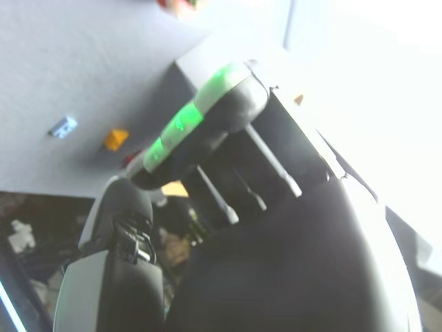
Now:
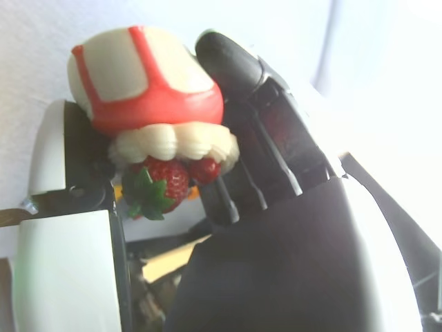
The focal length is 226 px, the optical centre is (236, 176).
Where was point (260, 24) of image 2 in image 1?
[244, 12]
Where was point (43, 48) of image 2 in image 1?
[110, 12]
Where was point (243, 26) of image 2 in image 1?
[233, 12]
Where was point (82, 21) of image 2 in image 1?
out of view
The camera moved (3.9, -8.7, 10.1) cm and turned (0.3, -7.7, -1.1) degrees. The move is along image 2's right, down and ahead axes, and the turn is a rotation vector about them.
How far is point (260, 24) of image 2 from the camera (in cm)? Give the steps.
Match in image 1: (244, 12)
Lens distortion: small
Without the rotation = (244, 12) rotated by (-0.3, 7.7, 1.1) degrees = (278, 12)
Parallax in x = 278 - 260 = 18 px
Pixels from centre = 278 - 236 = 42 px
Depth = (focal length × move right - pixels from centre × move ahead) / parallax = (226 × 3.9 - 42 × 10.1) / 18 = (881.4 - 424.2) / 18 = 457.2 / 18 = 25.4 cm
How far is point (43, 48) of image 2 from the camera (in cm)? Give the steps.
Match in image 1: (110, 12)
Lens distortion: too large to triangulate
Depth ≈ 15.8 cm
